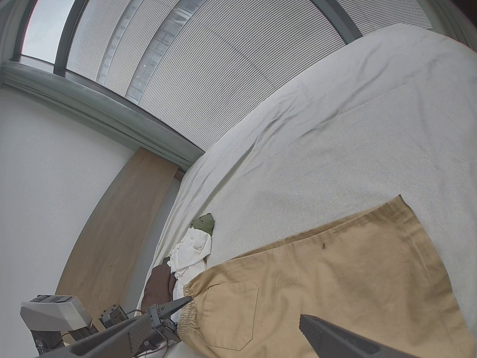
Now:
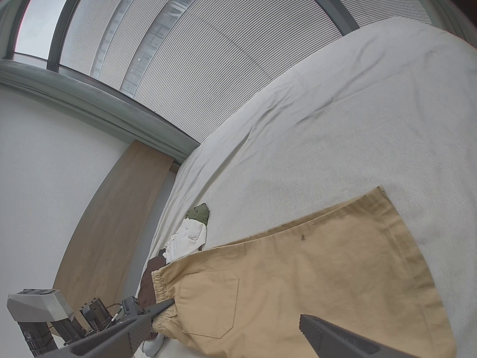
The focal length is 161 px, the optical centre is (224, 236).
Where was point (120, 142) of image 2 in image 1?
[126, 148]
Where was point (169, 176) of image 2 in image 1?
[173, 183]
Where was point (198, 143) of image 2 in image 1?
[203, 152]
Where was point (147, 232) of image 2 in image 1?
[151, 239]
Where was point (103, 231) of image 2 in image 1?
[108, 237]
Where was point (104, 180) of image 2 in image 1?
[109, 186]
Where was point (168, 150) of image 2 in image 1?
[173, 158]
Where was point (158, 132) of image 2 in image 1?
[163, 140]
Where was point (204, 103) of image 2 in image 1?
[209, 112]
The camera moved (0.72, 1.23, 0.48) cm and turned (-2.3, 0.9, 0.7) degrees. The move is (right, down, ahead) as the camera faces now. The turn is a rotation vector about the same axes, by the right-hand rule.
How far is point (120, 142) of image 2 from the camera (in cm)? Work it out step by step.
Same point in image 1: (126, 148)
Lens distortion: too large to triangulate
Depth ≈ 111.5 cm
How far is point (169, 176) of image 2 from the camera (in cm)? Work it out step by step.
Same point in image 1: (173, 183)
Lens distortion: too large to triangulate
Depth ≈ 127.6 cm
